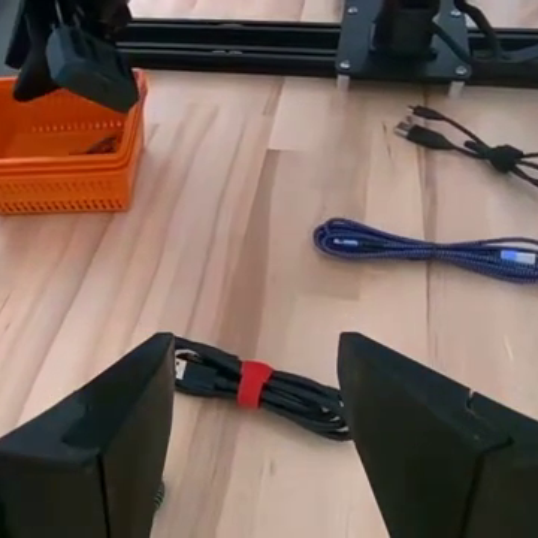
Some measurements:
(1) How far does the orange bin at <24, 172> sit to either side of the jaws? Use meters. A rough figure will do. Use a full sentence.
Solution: To be in line with the orange bin at <24, 172>, the fingertips should slide 0.16 meters left.
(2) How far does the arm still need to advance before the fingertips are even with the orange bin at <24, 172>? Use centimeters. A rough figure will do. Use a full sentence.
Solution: The approach depth from the fingertips to the orange bin at <24, 172> is about 28 centimeters.
